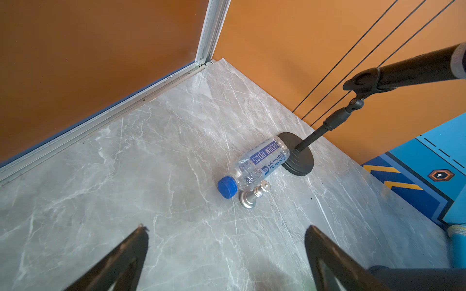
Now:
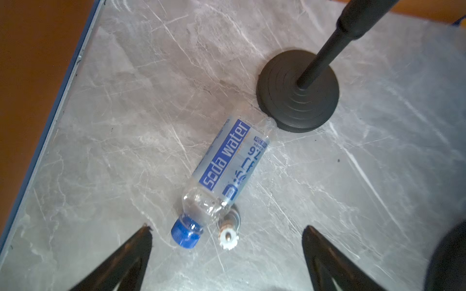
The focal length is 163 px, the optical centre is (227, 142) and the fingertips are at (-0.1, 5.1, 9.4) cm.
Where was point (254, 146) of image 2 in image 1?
[280, 155]
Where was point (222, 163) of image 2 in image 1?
[263, 154]
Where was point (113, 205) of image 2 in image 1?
[174, 154]
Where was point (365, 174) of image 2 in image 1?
[324, 213]
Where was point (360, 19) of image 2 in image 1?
[333, 121]
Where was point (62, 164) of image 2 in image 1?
[150, 115]
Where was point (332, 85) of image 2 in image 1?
[311, 158]
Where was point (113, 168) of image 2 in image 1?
[182, 135]
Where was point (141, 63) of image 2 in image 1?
[217, 98]
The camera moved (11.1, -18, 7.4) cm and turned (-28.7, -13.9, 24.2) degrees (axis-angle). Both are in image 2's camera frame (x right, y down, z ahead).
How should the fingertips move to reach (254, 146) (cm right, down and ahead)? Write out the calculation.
Match in image 1: (280, 155)
Lens distortion: small
Corrected for the turn = (280, 155) rotated by (28.7, 13.9, -24.2) degrees = (320, 26)
Disparity in y = 26 - 146 = -120 px
Pixels from centre = 26 - 142 = -116 px
Depth = (focal length * move down - pixels from centre * move ahead) / disparity = (163 * (-18) - (-116) * 7.4) / (-120) = (-2934 - (-858.4)) / (-120) = -2075.6 / (-120) = 17.3 cm
Right of the camera = (x - centre x) * depth / focal length = (254 - 227) * 17.3 / 163 = 2.9 cm
Down from the camera = (y - centre y) * depth / focal length = (146 - 142) * 17.3 / 163 = 0.4 cm
From the fingertips = (right, down, depth) - fingertips = (2.9, 0.4, 17.3) - (-0.1, 5.1, 9.4) = (3.0, -4.7, 7.9) cm
Between the fingers? no
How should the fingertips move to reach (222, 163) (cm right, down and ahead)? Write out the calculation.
Match in image 1: (263, 154)
Lens distortion: small
Corrected for the turn = (263, 154) rotated by (28.7, 13.9, -24.2) degrees = (298, 36)
Disparity in y = 36 - 163 = -127 px
Pixels from centre = 36 - 142 = -106 px
Depth = (focal length * move down - pixels from centre * move ahead) / disparity = (163 * (-18) - (-106) * 7.4) / (-127) = (-2934 - (-784.4)) / (-127) = -2149.6 / (-127) = 16.9 cm
Right of the camera: about -0.5 cm
Down from the camera: about 2.0 cm
From the fingertips = (right, down, depth) - fingertips = (-0.5, 2.0, 16.9) - (-0.1, 5.1, 9.4) = (-0.4, -3.1, 7.5) cm
Between the fingers? no
